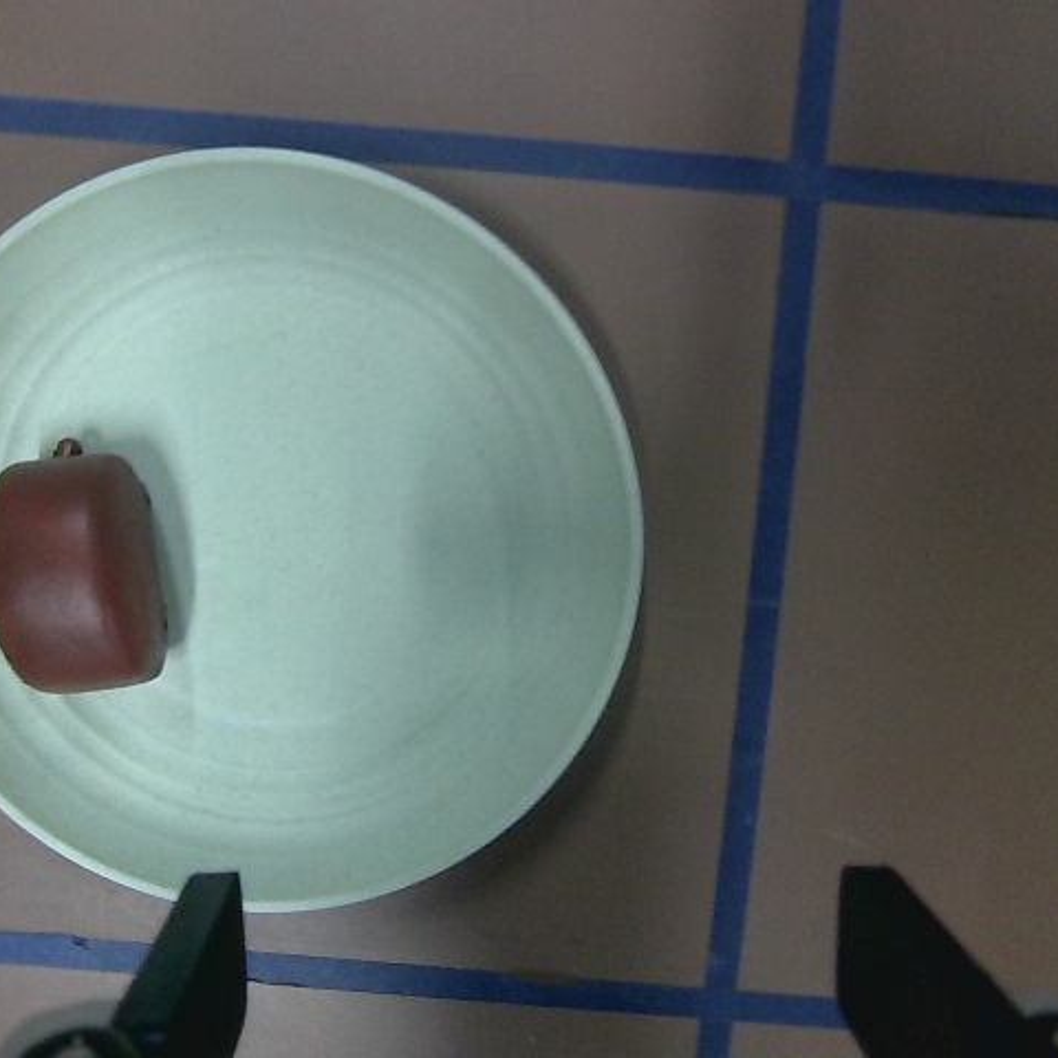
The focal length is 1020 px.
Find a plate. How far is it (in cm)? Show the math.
Position in the image: (364, 417)
Edge pixels: (255, 148), (255, 909)
Size in pixels = 909 - 148 = 761 px
Real size ≈ 19.8 cm
Depth = focal length * real size / size in pixels = 1020 * 19.8 / 761 = 26.5 cm
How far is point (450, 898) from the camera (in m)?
0.299
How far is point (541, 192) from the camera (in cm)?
27.8
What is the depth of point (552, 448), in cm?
27.4
